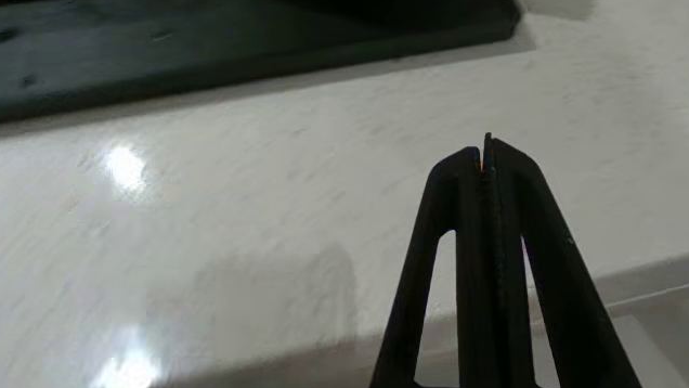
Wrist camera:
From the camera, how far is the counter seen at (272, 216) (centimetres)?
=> 33.5 cm.
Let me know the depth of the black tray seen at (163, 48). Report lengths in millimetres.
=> 400 mm.
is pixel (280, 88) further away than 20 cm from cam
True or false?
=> True.
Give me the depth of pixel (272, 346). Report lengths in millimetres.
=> 296 mm.
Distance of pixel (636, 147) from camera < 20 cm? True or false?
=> False.
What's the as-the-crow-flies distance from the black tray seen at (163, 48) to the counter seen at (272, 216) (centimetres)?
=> 13.0 cm.
